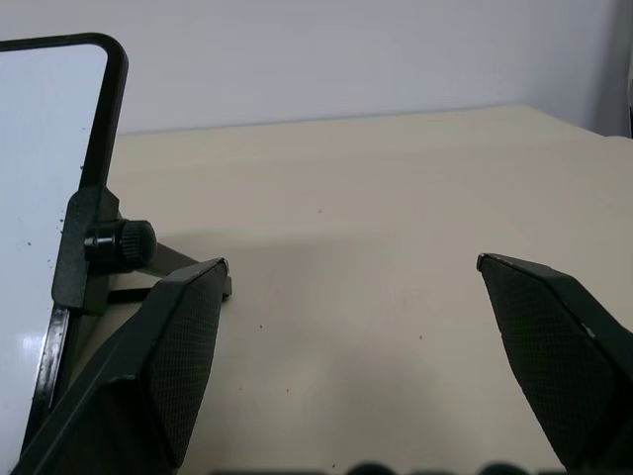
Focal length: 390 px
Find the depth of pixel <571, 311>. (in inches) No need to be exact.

3 inches

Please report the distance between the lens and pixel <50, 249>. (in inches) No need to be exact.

5 inches

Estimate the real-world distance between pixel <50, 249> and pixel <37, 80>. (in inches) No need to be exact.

3 inches

